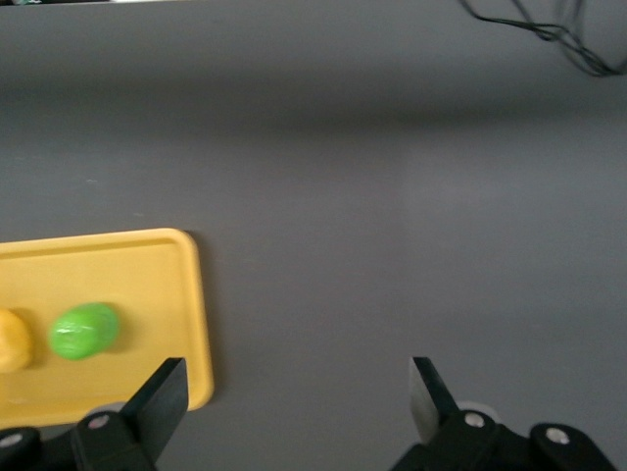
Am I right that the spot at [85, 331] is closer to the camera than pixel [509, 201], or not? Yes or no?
yes
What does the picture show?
A robot gripper's two black fingers are over a plain grey surface, with a yellow tray holding a green rounded object and a yellow one on the left, and some dark cables at the top right.
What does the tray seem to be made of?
Plastic
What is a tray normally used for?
Holding or carrying items
